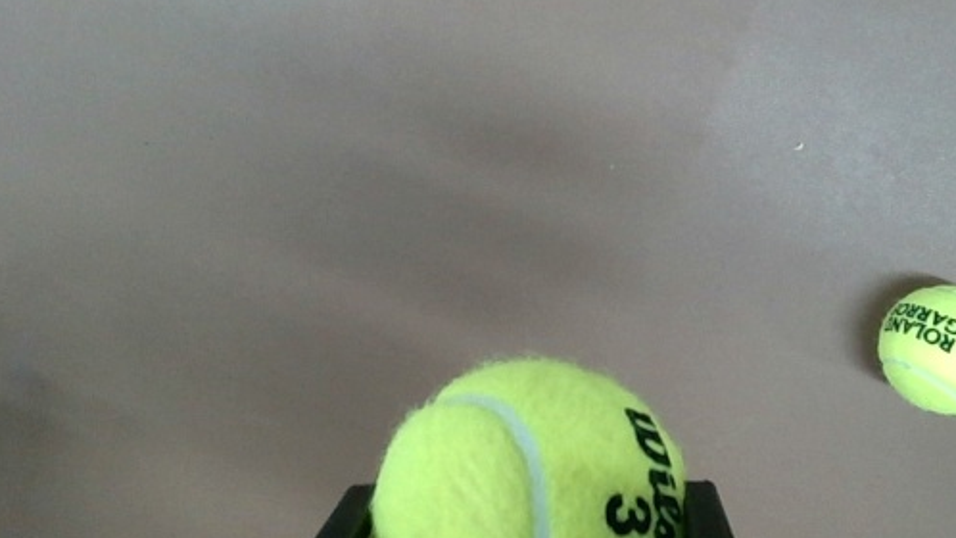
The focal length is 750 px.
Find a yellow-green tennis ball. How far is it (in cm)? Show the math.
Pixel: (949, 344)
Edge pixels: (949, 285), (949, 414)
Size in pixels = 414 − 285 = 129 px
True size ≈ 6.6 cm
Depth = focal length × true size ÷ size in pixels = 750 × 6.6 ÷ 129 = 38.4 cm
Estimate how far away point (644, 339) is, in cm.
45.2
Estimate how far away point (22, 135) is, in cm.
49.5
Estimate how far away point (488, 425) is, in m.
0.13
